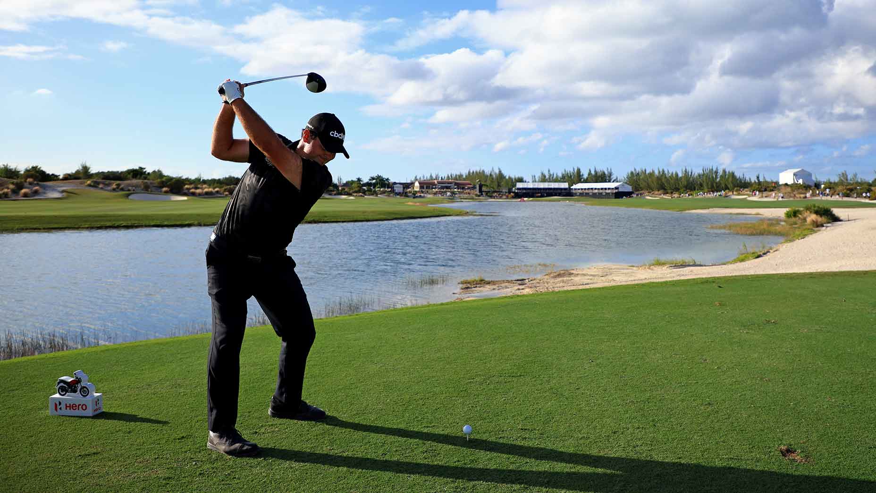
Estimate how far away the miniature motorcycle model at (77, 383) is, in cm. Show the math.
Edge pixels: (55, 385), (94, 386)
Physical size ~ 29.9 cm
Size in pixels = sqrt((94 - 55)**2 + (386 - 385)**2) = 39 px
Focal length ~ 620 px
Depth = focal length * physical size / size in pixels = 620 * 29.9 / 39 = 475.3 cm
